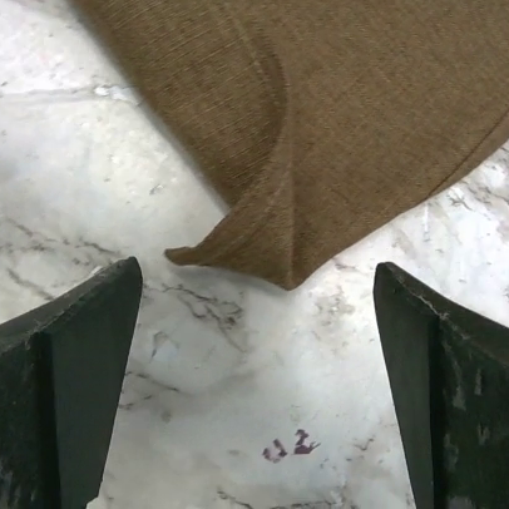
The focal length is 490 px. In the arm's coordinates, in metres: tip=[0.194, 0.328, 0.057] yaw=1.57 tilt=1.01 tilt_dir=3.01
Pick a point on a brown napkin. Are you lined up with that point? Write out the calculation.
Brown napkin: at (337, 58)
Where the gripper would land if lowered straight down: (240, 276)
Offset right in the picture ≈ 0.043 m
Offset up in the picture ≈ 0.091 m
Picture right, in the arm's axes = (cos(yaw), sin(yaw)) = (cos(1.57), sin(1.57)) = (0.001, 1.000)
Picture up, in the arm's axes = (-sin(yaw), cos(yaw)) = (-1.000, 0.001)
Move = offset right · picture right + offset up · picture up = 0.043 · (0.001, 1.000) + 0.091 · (-1.000, 0.001) = (-0.091, 0.043) m
New position = tip + move = (0.194, 0.328) + (-0.091, 0.043) = (0.103, 0.371) m
Distance to move = √((-0.091)² + 0.043²) = 0.101 m
Lined up (within 0.02 m)? 0.101 ≥ 0.02, so no
